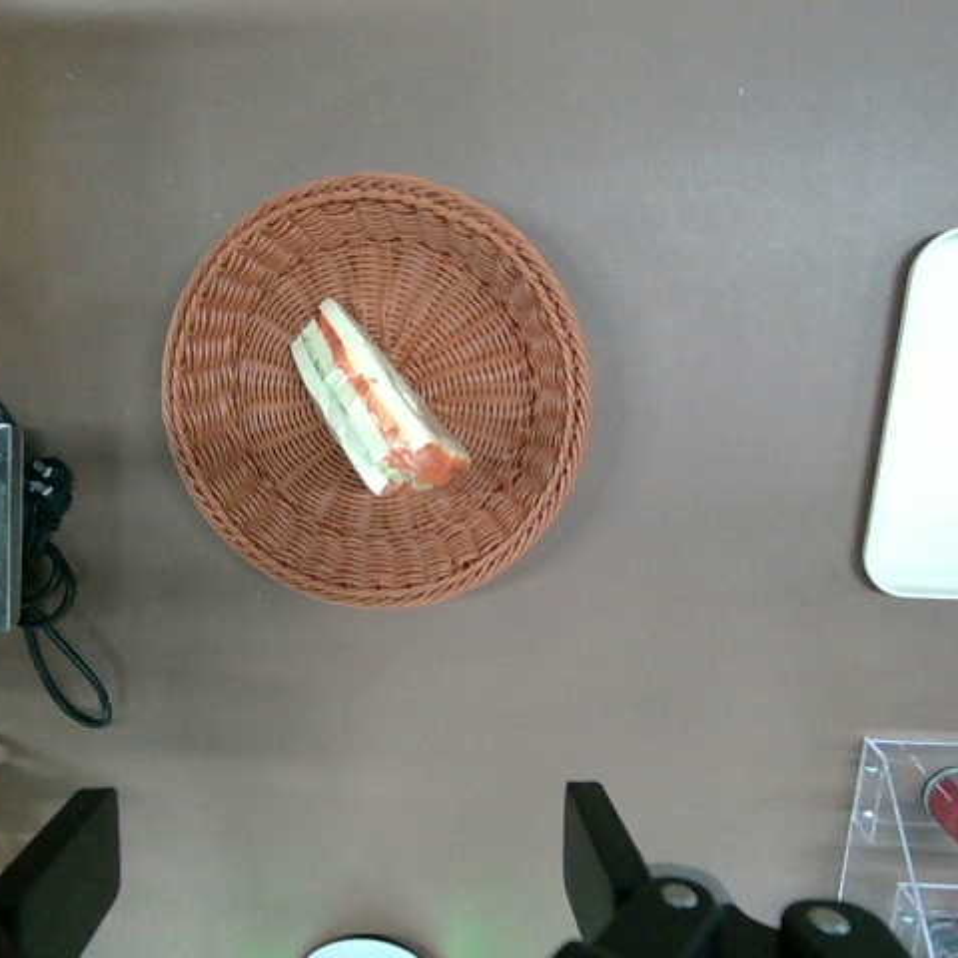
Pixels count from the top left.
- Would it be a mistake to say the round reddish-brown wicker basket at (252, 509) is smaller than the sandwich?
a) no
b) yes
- b) yes
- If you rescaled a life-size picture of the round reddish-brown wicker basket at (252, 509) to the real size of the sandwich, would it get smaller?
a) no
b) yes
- b) yes
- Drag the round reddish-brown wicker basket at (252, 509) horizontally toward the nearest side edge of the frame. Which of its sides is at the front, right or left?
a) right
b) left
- b) left
